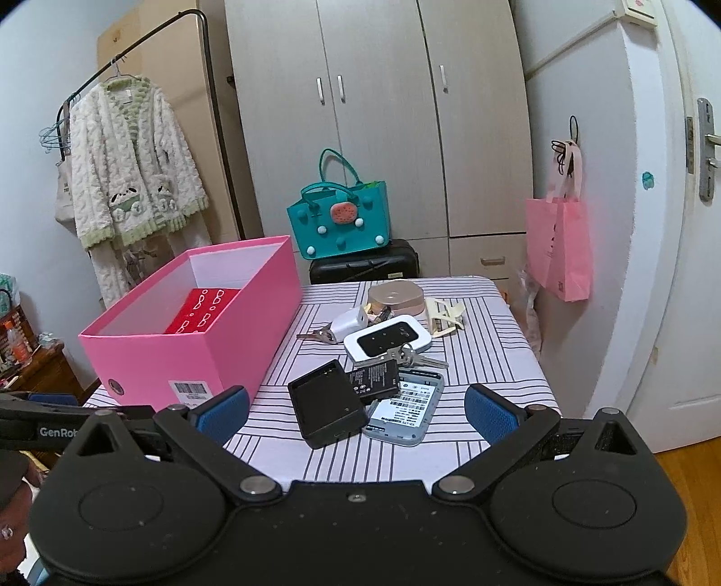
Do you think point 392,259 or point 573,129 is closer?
point 573,129

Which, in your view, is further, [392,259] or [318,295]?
[392,259]

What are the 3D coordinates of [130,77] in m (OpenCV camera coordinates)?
(-0.836, -0.875, 0.815)

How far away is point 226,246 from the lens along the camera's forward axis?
499 millimetres

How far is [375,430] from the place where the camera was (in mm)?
280

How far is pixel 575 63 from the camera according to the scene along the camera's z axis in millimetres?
550

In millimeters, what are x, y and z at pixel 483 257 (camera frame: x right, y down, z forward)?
(504, -209, 1229)

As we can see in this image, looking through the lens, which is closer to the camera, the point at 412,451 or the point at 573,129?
the point at 412,451

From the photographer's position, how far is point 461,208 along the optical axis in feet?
3.762

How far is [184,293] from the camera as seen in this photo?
1.687 feet

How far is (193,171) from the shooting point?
114.5cm

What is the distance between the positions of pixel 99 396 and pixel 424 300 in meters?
0.481

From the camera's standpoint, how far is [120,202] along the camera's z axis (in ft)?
2.938

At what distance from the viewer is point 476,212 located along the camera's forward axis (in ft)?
3.760

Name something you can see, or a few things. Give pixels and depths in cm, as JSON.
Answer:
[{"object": "pink shoebox", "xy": [189, 356], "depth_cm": 26.5}, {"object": "pink bag", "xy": [559, 243], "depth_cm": 75.8}, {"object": "beige round case", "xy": [396, 295], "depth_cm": 48.4}, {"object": "white plug adapter", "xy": [349, 322], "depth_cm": 43.0}, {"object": "cream clip", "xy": [444, 315], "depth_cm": 42.3}, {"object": "black suitcase", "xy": [365, 266], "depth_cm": 105.9}]

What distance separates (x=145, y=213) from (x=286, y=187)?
0.533 metres

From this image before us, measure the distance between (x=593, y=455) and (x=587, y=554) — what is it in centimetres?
3.0

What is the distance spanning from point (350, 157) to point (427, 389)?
99.4cm
